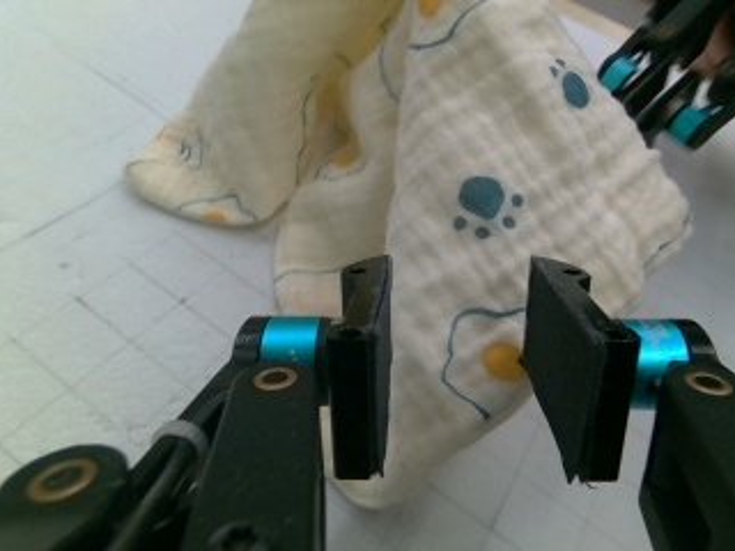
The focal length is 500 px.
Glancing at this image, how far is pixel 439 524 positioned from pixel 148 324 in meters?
0.107

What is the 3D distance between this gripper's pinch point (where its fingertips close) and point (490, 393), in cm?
2.2

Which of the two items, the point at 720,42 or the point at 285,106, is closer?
the point at 285,106

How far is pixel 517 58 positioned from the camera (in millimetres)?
115

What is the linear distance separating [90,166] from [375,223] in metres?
0.115

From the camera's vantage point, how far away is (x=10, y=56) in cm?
23.4

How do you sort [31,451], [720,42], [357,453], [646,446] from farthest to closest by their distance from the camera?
1. [720,42]
2. [646,446]
3. [31,451]
4. [357,453]

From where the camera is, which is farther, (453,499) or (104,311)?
(104,311)

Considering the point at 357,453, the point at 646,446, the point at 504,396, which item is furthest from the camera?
the point at 646,446

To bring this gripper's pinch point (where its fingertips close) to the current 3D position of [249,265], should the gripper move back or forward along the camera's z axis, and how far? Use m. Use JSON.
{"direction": "forward", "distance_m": 0.071}

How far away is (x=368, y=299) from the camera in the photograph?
0.273ft

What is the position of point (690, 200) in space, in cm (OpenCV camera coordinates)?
(17.9, -4.1, 26.0)

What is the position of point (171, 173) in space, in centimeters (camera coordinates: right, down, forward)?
(-7.7, -4.0, 20.3)

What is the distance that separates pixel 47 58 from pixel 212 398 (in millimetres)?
237

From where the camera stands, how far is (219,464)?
5.5 cm

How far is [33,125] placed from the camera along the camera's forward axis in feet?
0.688

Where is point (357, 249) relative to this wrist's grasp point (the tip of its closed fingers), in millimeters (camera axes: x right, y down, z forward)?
(-23, -17, 65)

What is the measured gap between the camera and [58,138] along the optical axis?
0.207m

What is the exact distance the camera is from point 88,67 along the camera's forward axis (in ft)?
0.784

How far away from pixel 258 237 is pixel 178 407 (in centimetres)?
7.0

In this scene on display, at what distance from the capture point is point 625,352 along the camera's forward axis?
6.9 cm

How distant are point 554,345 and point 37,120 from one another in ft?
0.726

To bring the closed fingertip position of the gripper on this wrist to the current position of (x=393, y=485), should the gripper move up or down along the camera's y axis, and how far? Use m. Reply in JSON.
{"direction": "down", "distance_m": 0.049}

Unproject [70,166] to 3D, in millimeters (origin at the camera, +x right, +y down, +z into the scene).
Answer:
(-112, -41, 199)

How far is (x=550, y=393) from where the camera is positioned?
0.086 m

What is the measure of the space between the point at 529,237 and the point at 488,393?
0.038 m

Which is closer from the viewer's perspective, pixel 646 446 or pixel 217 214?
pixel 646 446
